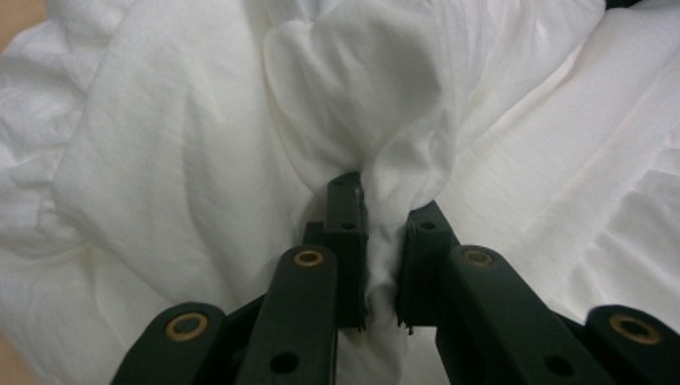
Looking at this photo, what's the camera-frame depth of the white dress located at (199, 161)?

10.1 centimetres

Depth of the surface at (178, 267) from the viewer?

10.1 centimetres

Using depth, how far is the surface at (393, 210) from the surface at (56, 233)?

10.0 centimetres

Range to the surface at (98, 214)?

9.7 centimetres

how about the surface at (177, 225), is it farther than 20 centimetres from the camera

no

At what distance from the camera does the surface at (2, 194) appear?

10.9 centimetres

